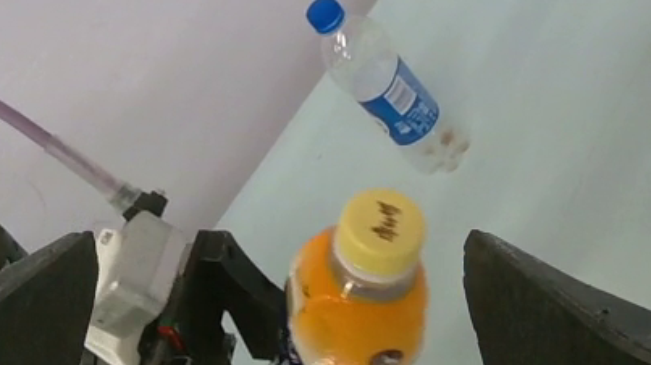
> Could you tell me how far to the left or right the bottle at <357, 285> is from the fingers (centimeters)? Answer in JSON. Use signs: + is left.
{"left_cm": -2.7}
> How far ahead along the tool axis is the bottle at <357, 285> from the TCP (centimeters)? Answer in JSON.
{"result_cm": 2.8}
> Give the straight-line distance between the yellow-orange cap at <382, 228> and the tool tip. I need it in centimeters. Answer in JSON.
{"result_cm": 7.0}
